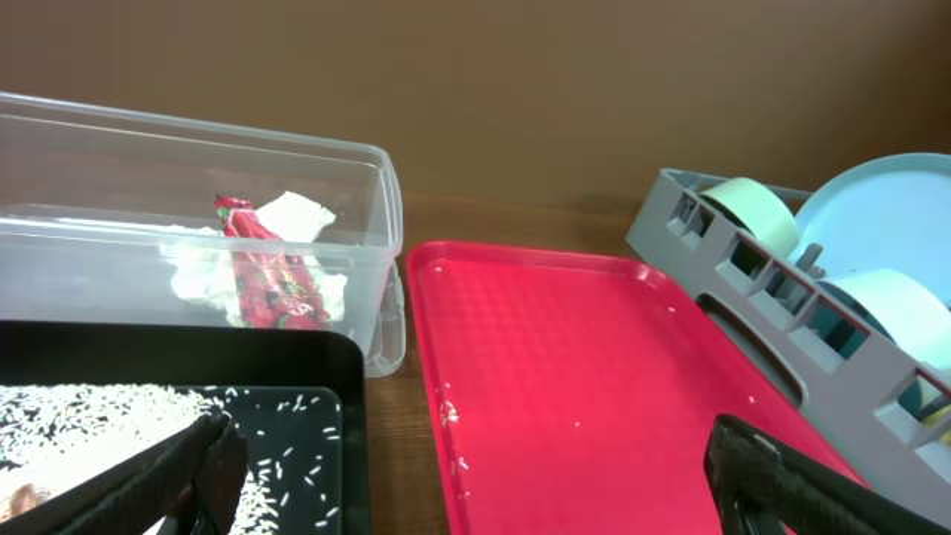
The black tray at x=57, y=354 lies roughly 29 cm from the fingertips.
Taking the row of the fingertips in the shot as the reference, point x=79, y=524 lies below it.
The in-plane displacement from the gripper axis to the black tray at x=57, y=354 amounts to 24 cm to the left and 9 cm down.
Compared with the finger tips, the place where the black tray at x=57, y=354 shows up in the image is higher.
